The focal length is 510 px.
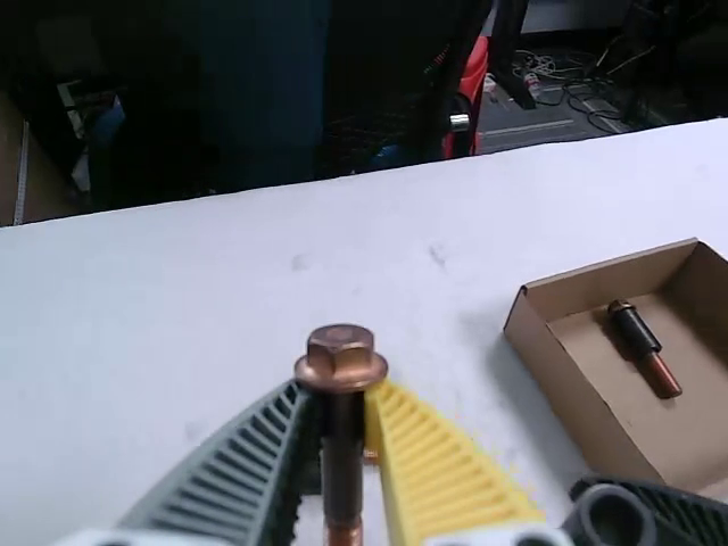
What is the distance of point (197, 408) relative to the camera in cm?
32.0

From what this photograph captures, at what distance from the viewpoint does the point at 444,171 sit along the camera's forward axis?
19.69 inches

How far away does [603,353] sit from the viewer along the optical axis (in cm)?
35.8

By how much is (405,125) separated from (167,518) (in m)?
0.757

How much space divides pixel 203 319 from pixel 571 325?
0.266 metres

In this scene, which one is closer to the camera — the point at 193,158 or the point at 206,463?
the point at 206,463

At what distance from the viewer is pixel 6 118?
1.260 m

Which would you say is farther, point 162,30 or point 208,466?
point 162,30

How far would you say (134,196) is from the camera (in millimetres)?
671

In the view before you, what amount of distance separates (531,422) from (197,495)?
280mm

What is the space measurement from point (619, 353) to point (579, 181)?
20.5 cm

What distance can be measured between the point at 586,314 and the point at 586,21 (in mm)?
2910

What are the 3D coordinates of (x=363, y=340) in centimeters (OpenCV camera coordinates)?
(-0.1, 1.5, 11.4)

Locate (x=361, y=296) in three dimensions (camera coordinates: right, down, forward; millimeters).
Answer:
(-4, 17, 388)

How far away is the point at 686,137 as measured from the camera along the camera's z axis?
56.8cm

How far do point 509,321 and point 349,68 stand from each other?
0.387 metres

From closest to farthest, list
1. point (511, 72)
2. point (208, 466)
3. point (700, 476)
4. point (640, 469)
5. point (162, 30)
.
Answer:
point (208, 466)
point (640, 469)
point (700, 476)
point (162, 30)
point (511, 72)

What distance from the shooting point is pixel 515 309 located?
1.129ft

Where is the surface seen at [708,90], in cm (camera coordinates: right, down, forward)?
(109.9, -58.9, 164.4)

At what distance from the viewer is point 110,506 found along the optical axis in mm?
279

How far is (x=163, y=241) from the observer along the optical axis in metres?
0.421

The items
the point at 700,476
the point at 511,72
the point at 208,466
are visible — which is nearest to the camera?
the point at 208,466

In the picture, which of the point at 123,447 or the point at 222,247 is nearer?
the point at 123,447
